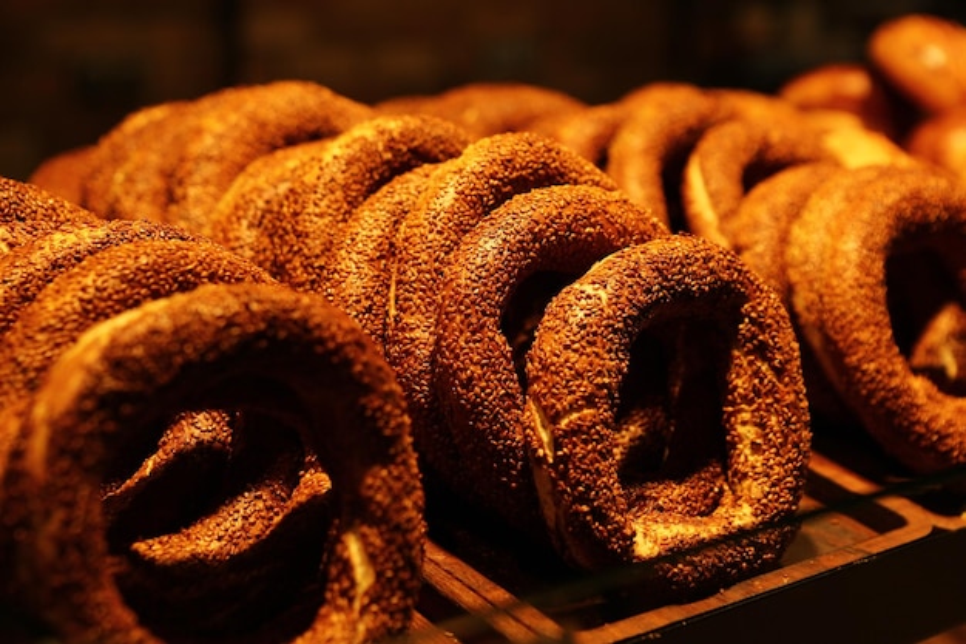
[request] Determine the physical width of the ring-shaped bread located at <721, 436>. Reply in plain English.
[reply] Something like 14.0 centimeters.
